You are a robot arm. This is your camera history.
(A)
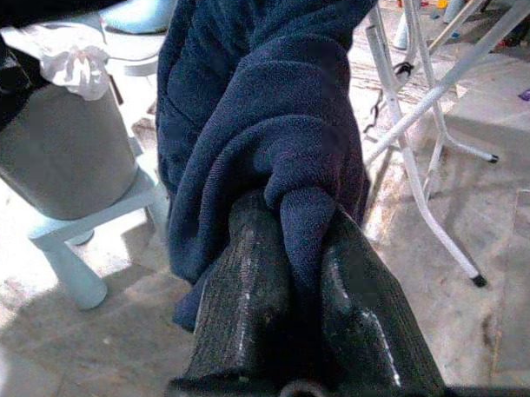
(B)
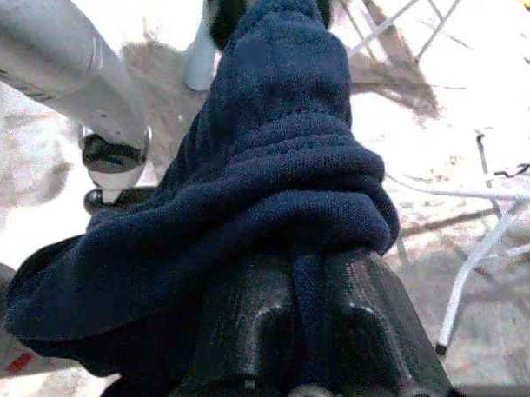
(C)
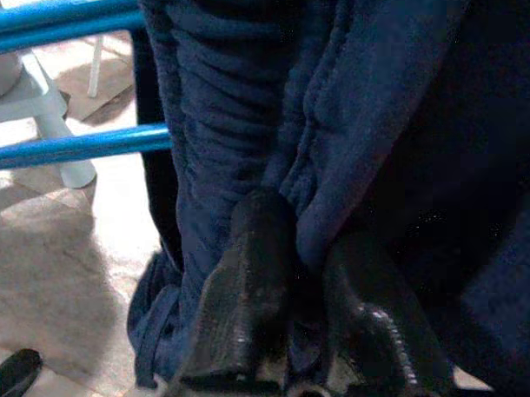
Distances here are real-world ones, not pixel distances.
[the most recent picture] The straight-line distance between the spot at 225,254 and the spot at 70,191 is 32.7 inches.
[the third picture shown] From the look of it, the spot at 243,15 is 2.8 inches from the camera.
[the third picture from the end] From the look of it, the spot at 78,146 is 24.1 inches from the camera.
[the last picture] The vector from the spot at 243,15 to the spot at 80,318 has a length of 28.8 inches.
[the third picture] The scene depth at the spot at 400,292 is 2.4 inches.
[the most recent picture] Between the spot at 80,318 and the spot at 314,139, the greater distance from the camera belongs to the spot at 80,318.
